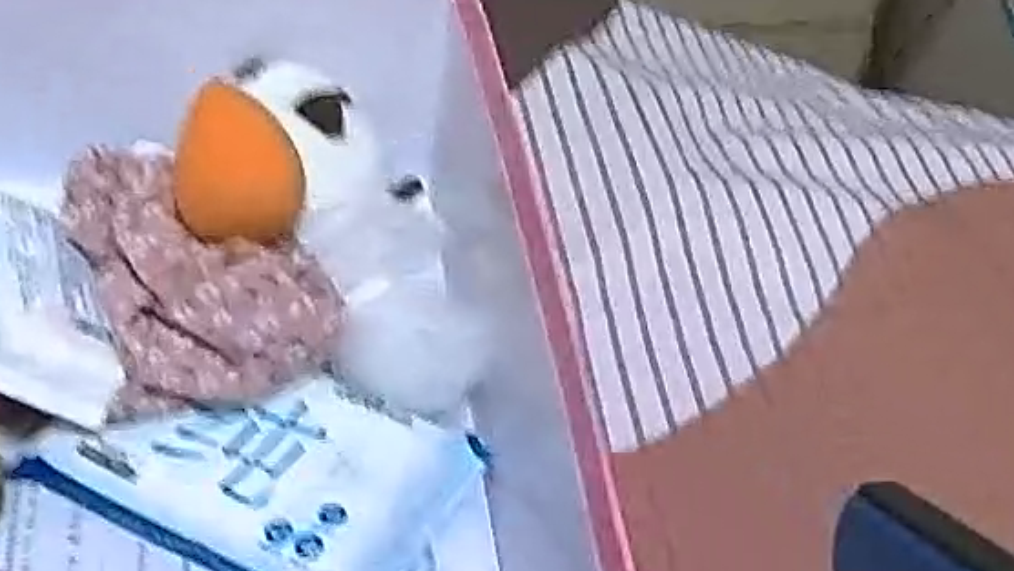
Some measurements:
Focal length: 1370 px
### Estimate the distance from the camera to the orange sponge. Answer in cm. No need to be exact.
39

### Estimate the distance from the camera to the pink box. Answer in cm. No need to be exact.
48

### The orange sponge less wide than 9.2 cm?
Yes

